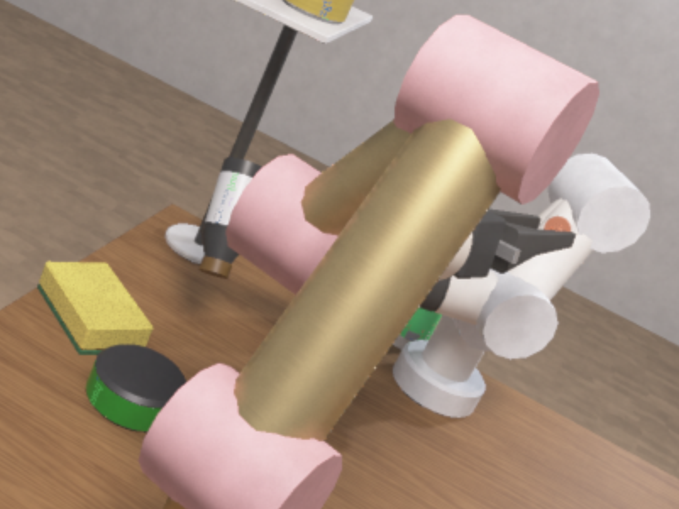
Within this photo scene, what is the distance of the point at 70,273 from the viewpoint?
3.206ft

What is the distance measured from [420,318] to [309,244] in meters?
0.561

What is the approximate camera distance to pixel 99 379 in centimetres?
85.7

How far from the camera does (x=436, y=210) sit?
561 mm

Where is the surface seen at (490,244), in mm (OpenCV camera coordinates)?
(112, -8, 782)

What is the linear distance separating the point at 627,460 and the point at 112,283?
61.7cm

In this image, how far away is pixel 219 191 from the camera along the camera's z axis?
994mm

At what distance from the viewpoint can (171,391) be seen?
34.52 inches

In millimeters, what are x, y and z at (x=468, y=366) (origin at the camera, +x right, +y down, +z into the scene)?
(134, 117, 1112)

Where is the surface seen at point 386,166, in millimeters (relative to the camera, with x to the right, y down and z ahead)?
(28, -52, 608)

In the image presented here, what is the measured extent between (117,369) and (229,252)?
0.574ft

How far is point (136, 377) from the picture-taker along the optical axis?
871mm

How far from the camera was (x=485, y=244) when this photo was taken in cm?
77.8

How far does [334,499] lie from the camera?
0.908 m

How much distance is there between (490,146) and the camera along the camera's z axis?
560 millimetres
